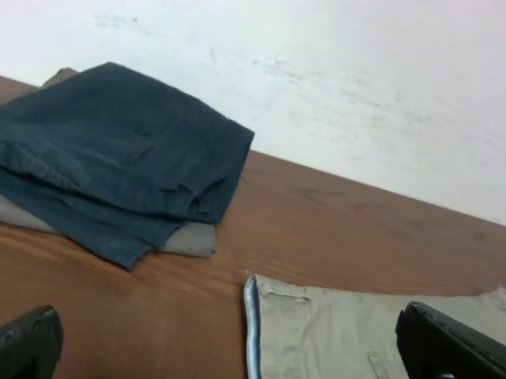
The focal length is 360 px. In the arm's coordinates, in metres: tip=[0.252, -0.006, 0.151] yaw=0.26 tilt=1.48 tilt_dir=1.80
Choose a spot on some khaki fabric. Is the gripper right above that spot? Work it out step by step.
Khaki fabric: pixel (327, 333)
Spot straight below the gripper: below the picture
Offset right in the picture ≈ 0.145 m
Offset up in the picture ≈ 0.146 m
Picture right, in the arm's axes = (cos(yaw), sin(yaw)) = (cos(0.26), sin(0.26)) = (0.966, 0.257)
Picture up, in the arm's axes = (-sin(yaw), cos(yaw)) = (-0.257, 0.966)
Move = offset right × picture right + offset up × picture up = 0.145 × (0.966, 0.257) + 0.146 × (-0.257, 0.966) = (0.103, 0.178) m
Goal = tip + move = (0.252, -0.006) + (0.103, 0.178) = (0.355, 0.172) m
Length of the move = √(0.103² + 0.178²) = 0.206 m
Lined up (within 0.02 m)? 0.206 ≥ 0.02, so no
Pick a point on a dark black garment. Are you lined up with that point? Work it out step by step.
Dark black garment: pixel (108, 152)
Spot straight below the gripper: below the picture
Offset right in the picture ≈ -0.102 m
Offset up in the picture ≈ 0.298 m
Picture right, in the arm's axes = (cos(yaw), sin(yaw)) = (cos(0.26), sin(0.26)) = (0.966, 0.257)
Picture up, in the arm's axes = (-sin(yaw), cos(yaw)) = (-0.257, 0.966)
Move = offset right × picture right + offset up × picture up = -0.102 × (0.966, 0.257) + 0.298 × (-0.257, 0.966) = (-0.175, 0.262) m
Goal = tip + move = (0.252, -0.006) + (-0.175, 0.262) = (0.077, 0.256) m
Length of the move = √((-0.175)² + 0.262²) = 0.315 m
Lined up (within 0.02 m)? 0.315 ≥ 0.02, so no
